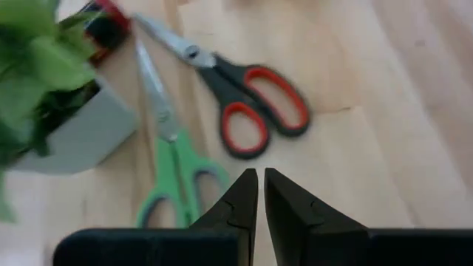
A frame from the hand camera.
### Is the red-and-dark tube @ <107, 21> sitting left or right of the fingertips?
left

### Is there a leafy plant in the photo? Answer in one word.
Yes

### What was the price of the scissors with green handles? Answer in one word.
Unknown

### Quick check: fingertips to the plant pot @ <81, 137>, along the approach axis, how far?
4.0cm

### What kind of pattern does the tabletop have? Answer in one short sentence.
The tabletop has a pale wood-grain pattern.

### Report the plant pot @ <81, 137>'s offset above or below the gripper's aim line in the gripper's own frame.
0.5cm up

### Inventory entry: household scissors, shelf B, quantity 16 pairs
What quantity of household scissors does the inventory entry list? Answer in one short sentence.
The entry lists 16 pairs of household scissors.

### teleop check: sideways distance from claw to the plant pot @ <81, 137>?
10.7cm to the left

